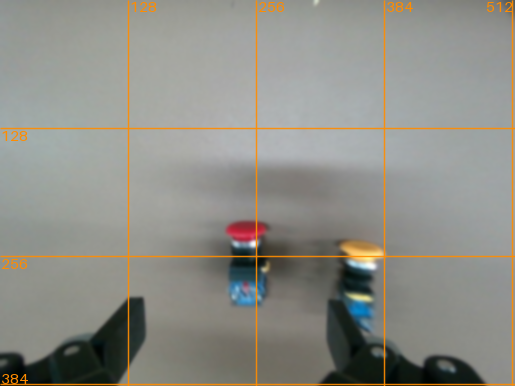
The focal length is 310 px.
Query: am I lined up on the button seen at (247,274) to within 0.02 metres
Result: no
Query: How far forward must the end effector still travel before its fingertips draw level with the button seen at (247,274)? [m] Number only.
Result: 0.132
